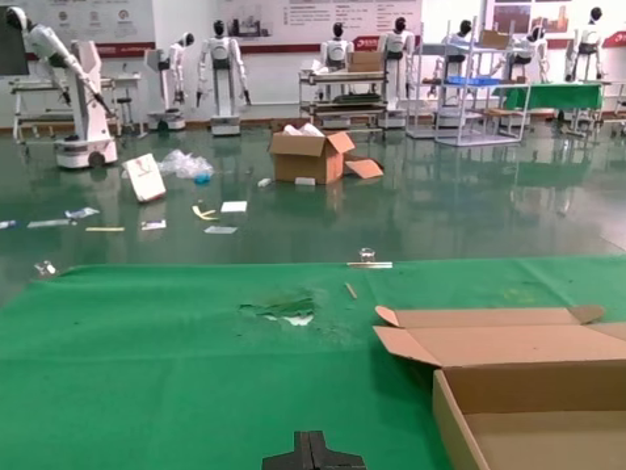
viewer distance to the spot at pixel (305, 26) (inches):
216.6
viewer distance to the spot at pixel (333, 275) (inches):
31.1
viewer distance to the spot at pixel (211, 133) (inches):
230.1
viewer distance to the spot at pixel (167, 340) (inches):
23.5
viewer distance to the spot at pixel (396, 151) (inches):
198.3
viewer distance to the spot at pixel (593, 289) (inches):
29.6
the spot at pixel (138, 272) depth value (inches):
31.0
